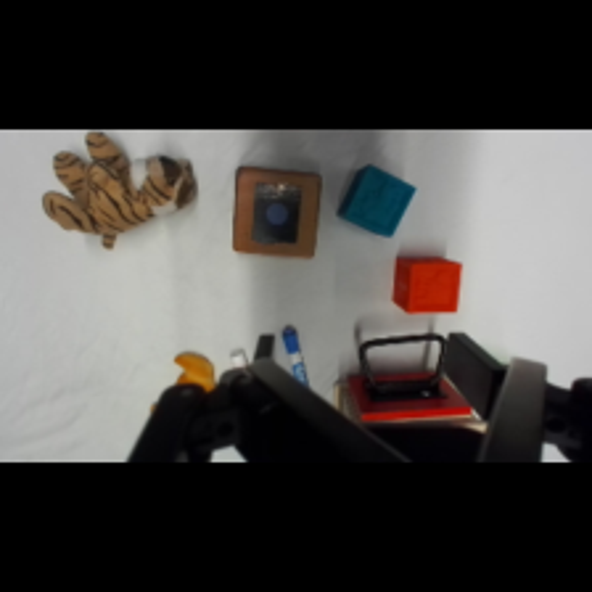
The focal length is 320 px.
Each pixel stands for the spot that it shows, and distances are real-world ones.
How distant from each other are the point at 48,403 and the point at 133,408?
4.22 inches

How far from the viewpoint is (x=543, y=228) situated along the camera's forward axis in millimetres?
392

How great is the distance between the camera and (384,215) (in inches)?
13.04

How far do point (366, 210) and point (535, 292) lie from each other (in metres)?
0.262

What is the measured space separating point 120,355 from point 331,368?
0.890 feet

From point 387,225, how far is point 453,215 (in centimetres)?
10.6

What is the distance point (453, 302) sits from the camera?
1.179ft

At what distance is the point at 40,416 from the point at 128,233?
0.899 ft

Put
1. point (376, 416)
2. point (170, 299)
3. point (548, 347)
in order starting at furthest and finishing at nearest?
point (548, 347) → point (170, 299) → point (376, 416)

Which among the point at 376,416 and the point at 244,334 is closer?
the point at 376,416

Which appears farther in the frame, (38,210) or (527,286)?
(527,286)

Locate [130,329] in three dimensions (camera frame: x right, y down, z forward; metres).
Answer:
(-0.207, 0.036, 0.398)

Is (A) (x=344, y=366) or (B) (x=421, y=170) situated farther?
(A) (x=344, y=366)

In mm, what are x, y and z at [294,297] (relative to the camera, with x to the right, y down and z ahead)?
(-3, -3, 398)

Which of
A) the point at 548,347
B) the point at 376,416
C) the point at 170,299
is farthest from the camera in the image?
the point at 548,347

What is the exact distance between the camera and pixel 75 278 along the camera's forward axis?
380 mm

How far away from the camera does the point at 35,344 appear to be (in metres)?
0.397

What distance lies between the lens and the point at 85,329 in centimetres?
39.6

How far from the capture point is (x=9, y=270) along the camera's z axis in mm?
375

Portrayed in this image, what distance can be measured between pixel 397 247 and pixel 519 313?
0.188m

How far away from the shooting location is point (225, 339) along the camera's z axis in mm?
407

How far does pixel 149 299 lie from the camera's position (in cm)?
39.0

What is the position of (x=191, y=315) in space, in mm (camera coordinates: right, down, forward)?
(-131, 20, 397)
